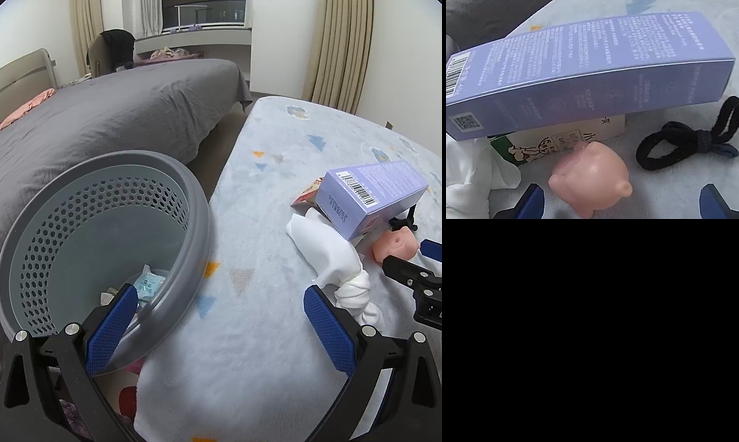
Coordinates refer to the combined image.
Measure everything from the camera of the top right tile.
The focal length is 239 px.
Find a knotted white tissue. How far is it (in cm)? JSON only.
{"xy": [465, 177], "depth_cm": 11.0}
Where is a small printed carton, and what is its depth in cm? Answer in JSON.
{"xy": [556, 139], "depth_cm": 13.8}
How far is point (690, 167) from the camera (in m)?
0.14
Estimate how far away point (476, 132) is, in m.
0.11
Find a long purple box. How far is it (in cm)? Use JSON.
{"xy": [581, 72], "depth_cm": 9.2}
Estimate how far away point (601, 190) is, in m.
0.10
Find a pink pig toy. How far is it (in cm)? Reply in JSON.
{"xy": [592, 181], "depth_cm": 10.0}
